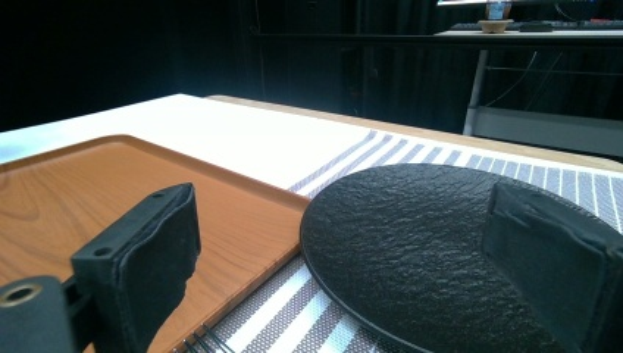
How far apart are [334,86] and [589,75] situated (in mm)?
1159

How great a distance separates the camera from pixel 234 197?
0.311 m

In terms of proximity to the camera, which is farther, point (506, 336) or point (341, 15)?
point (341, 15)

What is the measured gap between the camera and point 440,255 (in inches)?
8.57

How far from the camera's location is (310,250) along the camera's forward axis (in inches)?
8.11

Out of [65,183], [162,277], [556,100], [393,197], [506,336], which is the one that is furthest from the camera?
[556,100]

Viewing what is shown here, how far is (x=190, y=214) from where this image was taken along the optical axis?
0.084 metres

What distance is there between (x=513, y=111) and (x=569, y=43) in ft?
2.112

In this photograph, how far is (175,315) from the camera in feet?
0.616

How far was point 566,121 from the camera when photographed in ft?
4.374

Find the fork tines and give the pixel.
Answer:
(204, 343)

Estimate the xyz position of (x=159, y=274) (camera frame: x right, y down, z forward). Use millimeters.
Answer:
(-34, 22, 71)

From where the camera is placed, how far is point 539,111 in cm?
158.9

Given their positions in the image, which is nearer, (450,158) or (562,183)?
(562,183)

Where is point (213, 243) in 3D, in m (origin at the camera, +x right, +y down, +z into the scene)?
(-0.076, 0.052, 0.248)

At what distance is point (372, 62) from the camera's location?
73.92 inches

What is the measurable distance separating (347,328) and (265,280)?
6.0 centimetres

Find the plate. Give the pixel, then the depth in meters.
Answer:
(410, 236), 0.237 meters

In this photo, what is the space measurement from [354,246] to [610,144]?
1543 mm
